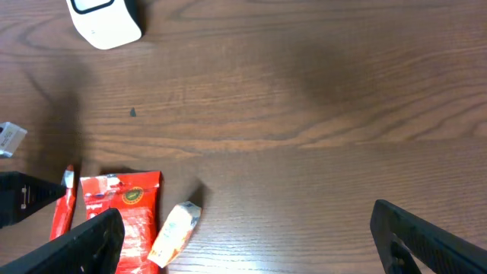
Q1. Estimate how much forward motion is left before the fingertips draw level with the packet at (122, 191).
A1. The packet at (122, 191) is 8.3in ahead.

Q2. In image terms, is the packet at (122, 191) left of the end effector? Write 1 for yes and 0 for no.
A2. 1

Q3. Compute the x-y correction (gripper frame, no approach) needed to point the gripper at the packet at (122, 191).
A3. Move the gripper 6.6in to the left and 5.7in down.

